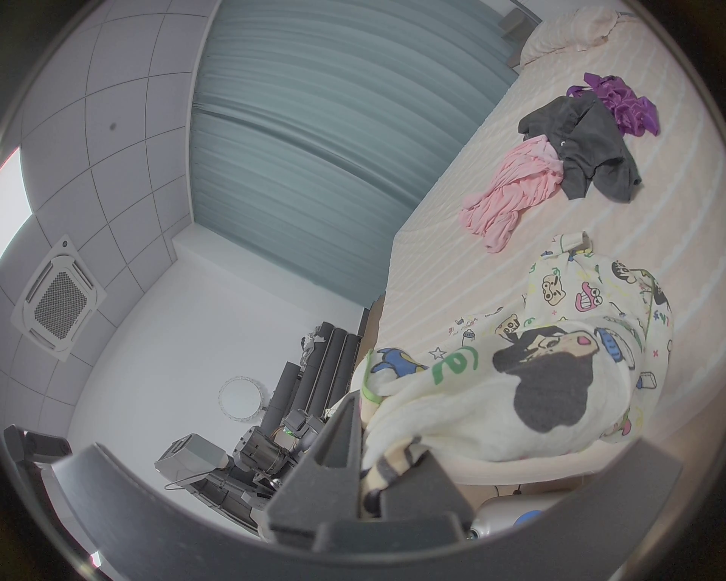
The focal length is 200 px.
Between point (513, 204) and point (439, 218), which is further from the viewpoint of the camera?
point (439, 218)

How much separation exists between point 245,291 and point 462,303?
2.556 metres

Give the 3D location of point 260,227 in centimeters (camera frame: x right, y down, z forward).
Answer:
(-121.1, -74.8, 210.2)

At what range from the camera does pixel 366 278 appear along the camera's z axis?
2389 mm

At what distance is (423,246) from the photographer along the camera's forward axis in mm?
909

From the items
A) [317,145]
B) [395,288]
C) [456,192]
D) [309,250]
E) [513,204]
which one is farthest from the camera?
[309,250]

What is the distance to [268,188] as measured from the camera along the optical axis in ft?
5.648

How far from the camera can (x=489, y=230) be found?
43.3 cm

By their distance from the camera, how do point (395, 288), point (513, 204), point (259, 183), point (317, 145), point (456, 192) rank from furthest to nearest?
1. point (259, 183)
2. point (317, 145)
3. point (395, 288)
4. point (456, 192)
5. point (513, 204)

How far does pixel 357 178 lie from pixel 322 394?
2.116 m

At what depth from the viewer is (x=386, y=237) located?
1922mm

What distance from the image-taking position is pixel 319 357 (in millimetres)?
2118

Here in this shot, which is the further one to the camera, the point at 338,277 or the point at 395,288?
the point at 338,277

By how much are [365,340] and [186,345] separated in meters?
2.177

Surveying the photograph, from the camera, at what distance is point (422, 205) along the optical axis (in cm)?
123.4

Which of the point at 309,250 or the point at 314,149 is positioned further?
the point at 309,250

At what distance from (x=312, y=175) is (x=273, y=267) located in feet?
4.395

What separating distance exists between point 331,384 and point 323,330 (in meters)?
0.648

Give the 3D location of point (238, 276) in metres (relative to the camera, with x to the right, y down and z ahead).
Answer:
(-1.530, -0.180, 2.158)

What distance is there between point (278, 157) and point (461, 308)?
190.7 cm

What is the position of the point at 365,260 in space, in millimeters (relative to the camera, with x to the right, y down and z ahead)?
(31, -345, 2197)

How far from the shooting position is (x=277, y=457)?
187 millimetres

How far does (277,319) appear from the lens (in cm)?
244.8
